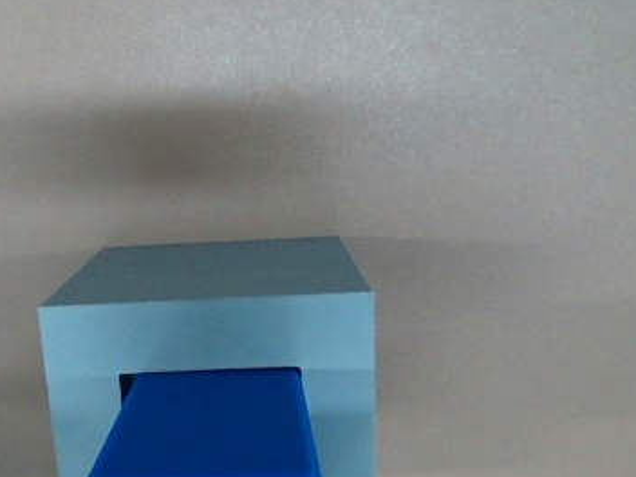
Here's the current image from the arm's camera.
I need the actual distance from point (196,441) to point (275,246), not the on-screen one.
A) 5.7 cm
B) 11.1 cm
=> B)
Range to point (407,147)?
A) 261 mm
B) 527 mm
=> A)
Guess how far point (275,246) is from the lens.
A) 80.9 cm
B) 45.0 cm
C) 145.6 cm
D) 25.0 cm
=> D)
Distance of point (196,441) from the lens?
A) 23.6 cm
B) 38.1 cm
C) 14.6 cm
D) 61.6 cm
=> C)
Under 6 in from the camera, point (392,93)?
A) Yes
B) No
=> B)
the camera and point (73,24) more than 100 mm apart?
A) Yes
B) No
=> A)
